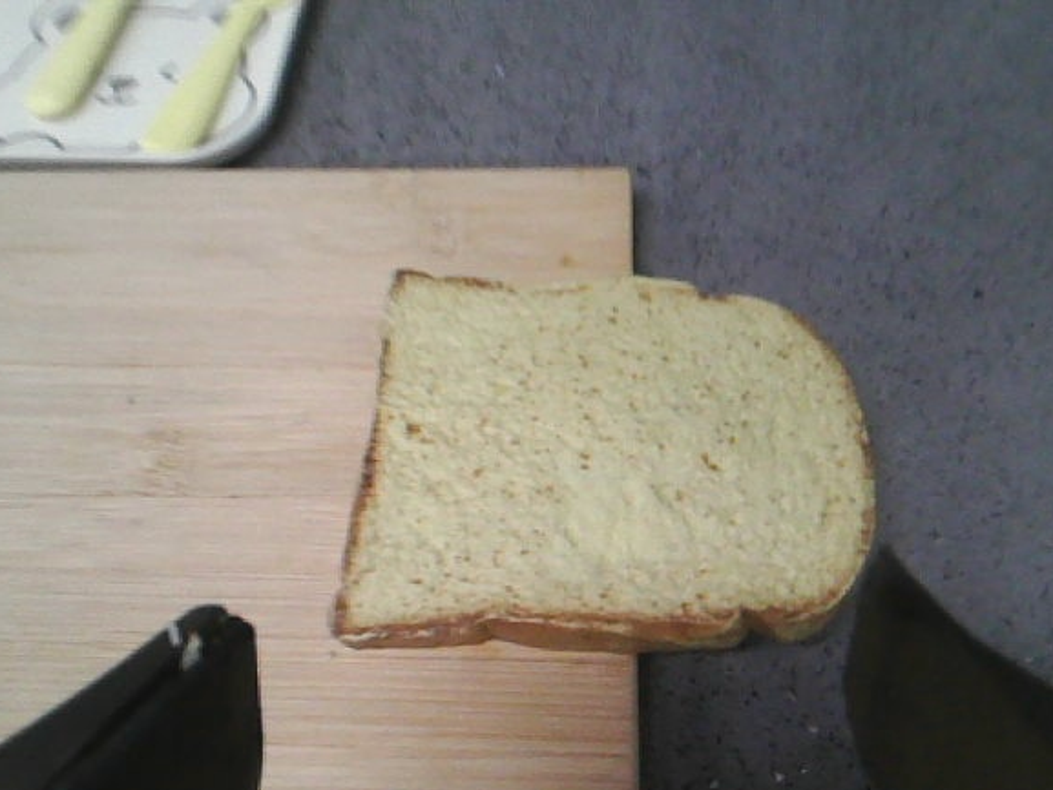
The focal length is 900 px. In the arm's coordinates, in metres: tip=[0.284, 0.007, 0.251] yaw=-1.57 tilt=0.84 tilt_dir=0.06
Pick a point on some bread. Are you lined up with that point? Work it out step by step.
Bread: pixel (608, 466)
Going straight down, the gripper lands at: (585, 776)
Error right in the picture: about 0.010 m
Error up in the picture: about 0.079 m
Picture right, in the arm's axes = (cos(yaw), sin(yaw)) = (cos(-1.57), sin(-1.57)) = (0.001, -1.000)
Picture up, in the arm's axes = (-sin(yaw), cos(yaw)) = (1.000, 0.001)
Move = error right * picture right + error up * picture up = 0.010 * (0.001, -1.000) + 0.079 * (1.000, 0.001) = (0.079, -0.010) m
Target = tip + move = (0.284, 0.007) + (0.079, -0.010) = (0.363, -0.003) m
Length of the move = sqrt(0.079^2 + (-0.010)^2) = 0.080 m
Lined up (within 0.02 m)? 0.080 >= 0.02, so no
